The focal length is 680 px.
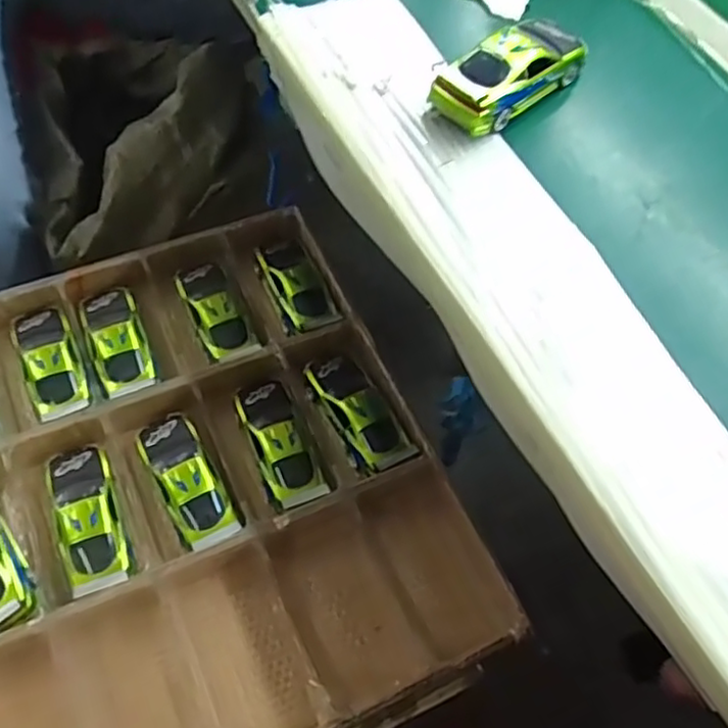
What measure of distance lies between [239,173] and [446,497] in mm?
536

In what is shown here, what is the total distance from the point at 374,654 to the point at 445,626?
62 millimetres

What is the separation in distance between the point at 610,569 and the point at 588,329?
0.435 ft

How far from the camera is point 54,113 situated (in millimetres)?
906

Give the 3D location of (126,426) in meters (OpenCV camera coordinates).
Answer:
(-0.205, 0.054, 0.577)

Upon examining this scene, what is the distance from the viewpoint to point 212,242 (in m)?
0.668

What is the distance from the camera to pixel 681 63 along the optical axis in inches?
22.12

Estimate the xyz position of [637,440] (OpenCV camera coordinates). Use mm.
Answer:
(146, 41, 366)

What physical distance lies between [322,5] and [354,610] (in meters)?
0.482

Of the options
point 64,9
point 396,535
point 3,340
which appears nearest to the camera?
point 396,535

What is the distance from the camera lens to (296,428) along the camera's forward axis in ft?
1.927

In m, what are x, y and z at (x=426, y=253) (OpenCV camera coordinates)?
(0.039, -0.068, 0.427)

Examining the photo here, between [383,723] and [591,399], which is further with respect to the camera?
[383,723]

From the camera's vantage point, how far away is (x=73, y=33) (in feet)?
3.289

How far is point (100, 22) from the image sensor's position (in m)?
0.990

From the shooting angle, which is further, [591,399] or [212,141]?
[212,141]

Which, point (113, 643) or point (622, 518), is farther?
point (113, 643)

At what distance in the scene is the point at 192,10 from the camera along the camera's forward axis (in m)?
0.959

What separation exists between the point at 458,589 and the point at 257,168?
23.69 inches

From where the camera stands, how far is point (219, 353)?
621mm

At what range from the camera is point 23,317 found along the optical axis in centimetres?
63.0

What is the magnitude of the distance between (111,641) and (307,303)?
1.100ft

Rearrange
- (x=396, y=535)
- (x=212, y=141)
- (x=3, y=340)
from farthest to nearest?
1. (x=212, y=141)
2. (x=3, y=340)
3. (x=396, y=535)
